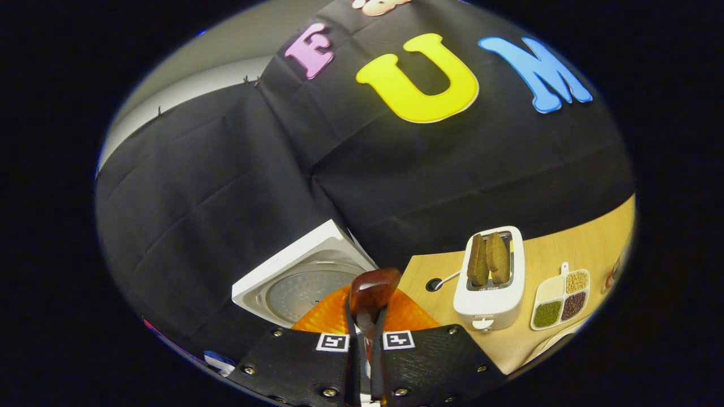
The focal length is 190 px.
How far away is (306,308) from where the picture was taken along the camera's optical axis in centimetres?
22.5

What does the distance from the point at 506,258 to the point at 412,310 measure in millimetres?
248

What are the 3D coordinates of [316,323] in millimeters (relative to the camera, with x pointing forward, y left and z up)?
(78, 26, -73)

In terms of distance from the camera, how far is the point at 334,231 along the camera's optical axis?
0.646 ft

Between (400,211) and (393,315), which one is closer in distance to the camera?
(393,315)

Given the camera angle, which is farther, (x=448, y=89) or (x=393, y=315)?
(x=448, y=89)

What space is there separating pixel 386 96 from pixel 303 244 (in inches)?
19.70

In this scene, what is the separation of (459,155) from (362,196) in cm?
37.5

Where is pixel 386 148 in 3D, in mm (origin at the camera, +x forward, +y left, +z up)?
(540, -68, 207)

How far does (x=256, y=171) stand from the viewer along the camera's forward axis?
2.255 feet

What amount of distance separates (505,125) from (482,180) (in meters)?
0.201

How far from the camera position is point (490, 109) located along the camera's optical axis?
32.0 cm

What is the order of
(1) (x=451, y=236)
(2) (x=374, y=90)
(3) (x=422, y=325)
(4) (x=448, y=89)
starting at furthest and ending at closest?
(1) (x=451, y=236)
(2) (x=374, y=90)
(4) (x=448, y=89)
(3) (x=422, y=325)

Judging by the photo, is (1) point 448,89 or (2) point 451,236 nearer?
(1) point 448,89

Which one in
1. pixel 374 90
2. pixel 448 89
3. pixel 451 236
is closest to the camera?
pixel 448 89

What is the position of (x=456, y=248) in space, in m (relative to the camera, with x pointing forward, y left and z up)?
(0.589, -0.336, -0.174)

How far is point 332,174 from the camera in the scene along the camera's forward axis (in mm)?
678

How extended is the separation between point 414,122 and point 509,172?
31.5 cm

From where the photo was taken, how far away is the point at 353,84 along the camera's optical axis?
1.539 ft

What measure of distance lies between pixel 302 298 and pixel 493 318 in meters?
0.298

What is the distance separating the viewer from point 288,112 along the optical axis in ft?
1.953

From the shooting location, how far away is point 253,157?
2.201 ft

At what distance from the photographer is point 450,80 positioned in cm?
32.4
